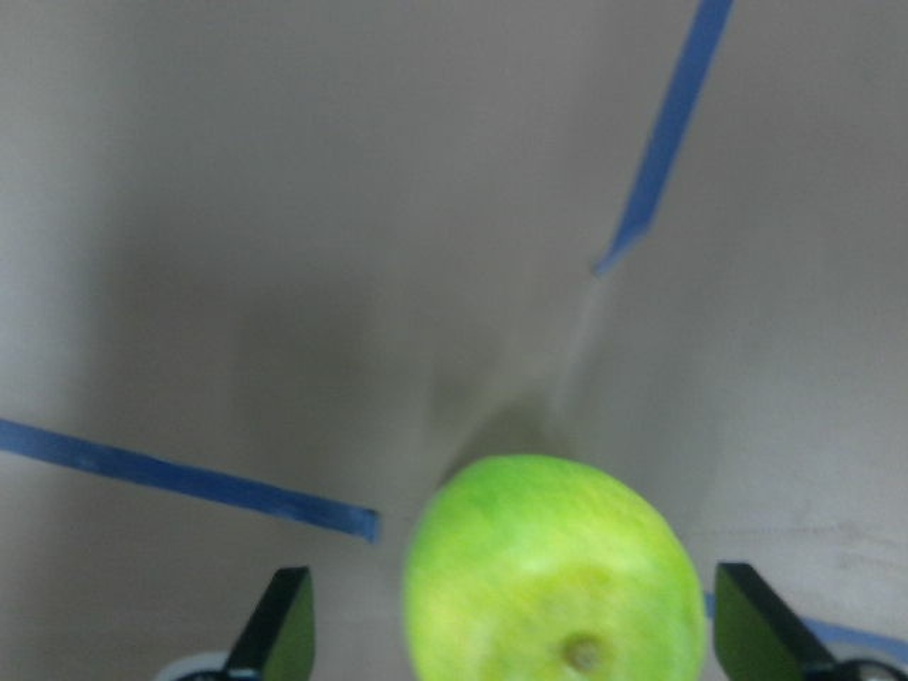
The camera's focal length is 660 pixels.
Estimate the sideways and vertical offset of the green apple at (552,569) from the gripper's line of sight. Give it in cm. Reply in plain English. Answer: 1.0 centimeters to the right and 0.3 centimeters up, roughly.
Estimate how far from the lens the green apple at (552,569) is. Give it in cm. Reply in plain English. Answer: That's 15.9 centimeters.
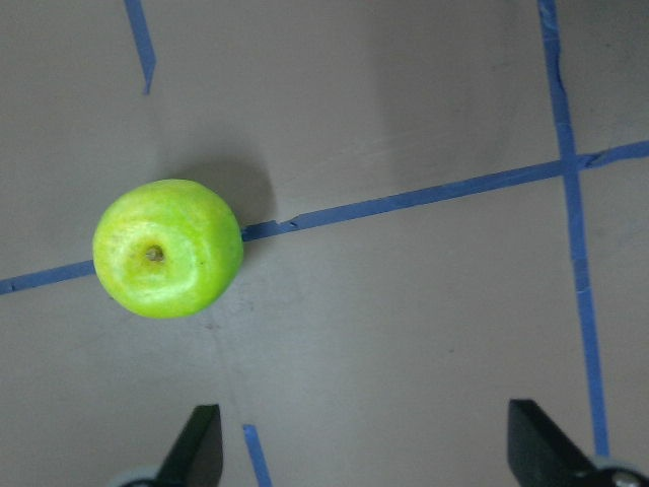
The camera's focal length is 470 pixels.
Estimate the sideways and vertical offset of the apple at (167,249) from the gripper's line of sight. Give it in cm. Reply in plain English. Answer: 9.7 centimeters to the left and 4.4 centimeters up, roughly.
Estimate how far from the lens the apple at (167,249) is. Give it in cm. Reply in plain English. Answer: That's 25.2 centimeters.
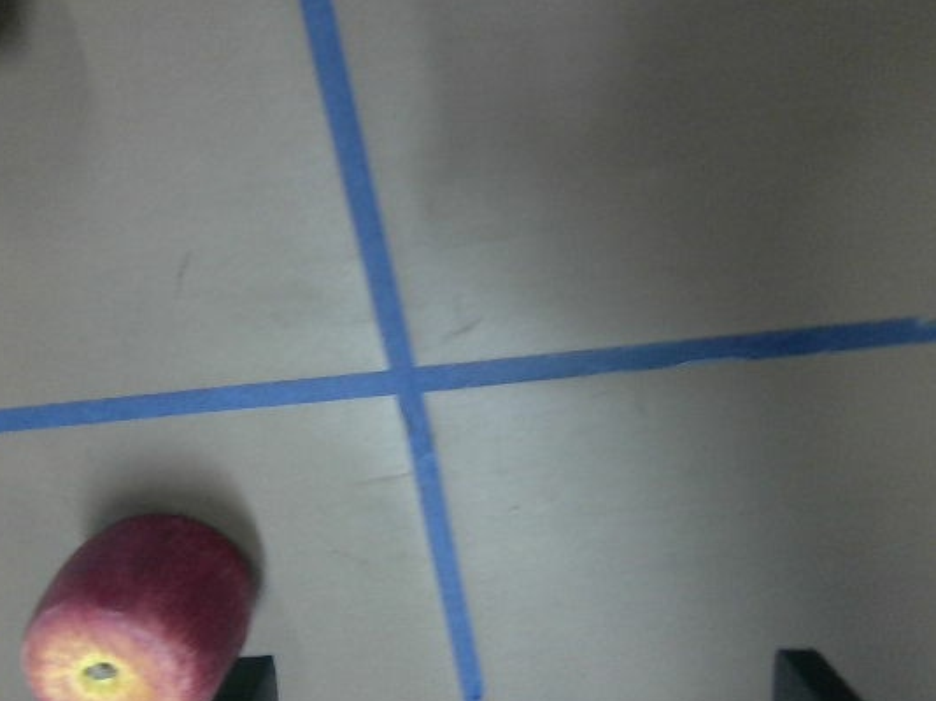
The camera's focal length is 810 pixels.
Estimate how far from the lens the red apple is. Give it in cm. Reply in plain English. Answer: That's 29.5 centimeters.
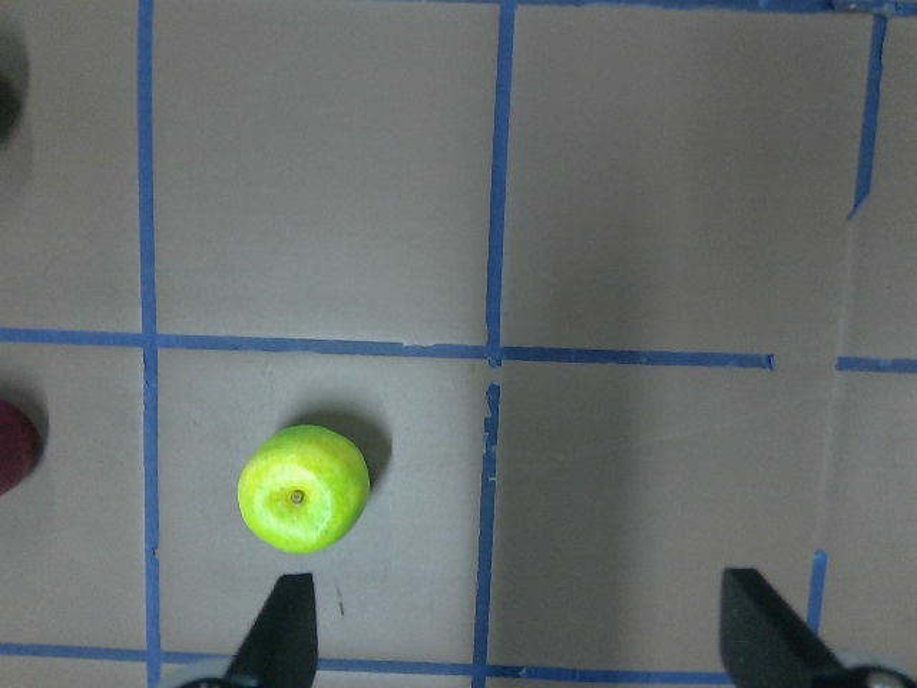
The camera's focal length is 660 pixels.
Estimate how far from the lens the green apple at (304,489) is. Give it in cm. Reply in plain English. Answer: That's 40.8 centimeters.
